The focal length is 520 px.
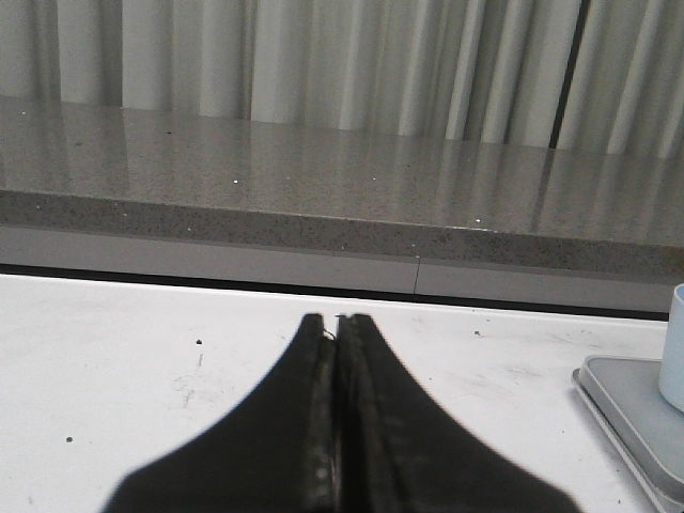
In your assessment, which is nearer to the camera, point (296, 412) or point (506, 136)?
point (296, 412)

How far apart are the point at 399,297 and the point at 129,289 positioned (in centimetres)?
30.2

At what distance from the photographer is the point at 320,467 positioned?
0.065 meters

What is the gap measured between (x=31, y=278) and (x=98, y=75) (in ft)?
2.079

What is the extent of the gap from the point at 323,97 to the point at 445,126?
280 millimetres

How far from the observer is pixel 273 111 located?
3.711 feet

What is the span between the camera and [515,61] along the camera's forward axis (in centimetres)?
112.8

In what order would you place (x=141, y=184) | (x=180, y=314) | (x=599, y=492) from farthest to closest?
1. (x=141, y=184)
2. (x=180, y=314)
3. (x=599, y=492)

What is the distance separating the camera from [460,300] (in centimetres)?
62.6

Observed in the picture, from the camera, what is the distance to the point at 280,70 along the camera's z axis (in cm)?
110.0

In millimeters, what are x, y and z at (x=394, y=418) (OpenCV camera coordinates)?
(8, 27, 76)

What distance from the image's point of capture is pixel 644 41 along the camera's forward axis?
1.095m

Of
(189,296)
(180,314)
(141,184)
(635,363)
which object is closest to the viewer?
(635,363)

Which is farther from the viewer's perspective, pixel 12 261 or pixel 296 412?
pixel 12 261

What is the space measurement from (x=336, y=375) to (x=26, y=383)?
0.397m

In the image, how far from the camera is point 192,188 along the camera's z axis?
0.618 metres

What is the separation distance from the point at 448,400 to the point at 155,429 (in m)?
0.231

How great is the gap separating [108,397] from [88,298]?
174mm

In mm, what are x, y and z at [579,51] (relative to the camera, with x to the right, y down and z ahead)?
(504, -385, 1126)

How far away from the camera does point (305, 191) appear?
25.56 inches

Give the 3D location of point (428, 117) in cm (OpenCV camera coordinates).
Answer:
(19.1, -26.0, 117.9)

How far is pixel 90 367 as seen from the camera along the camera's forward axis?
43.8cm

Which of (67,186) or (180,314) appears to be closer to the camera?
(180,314)
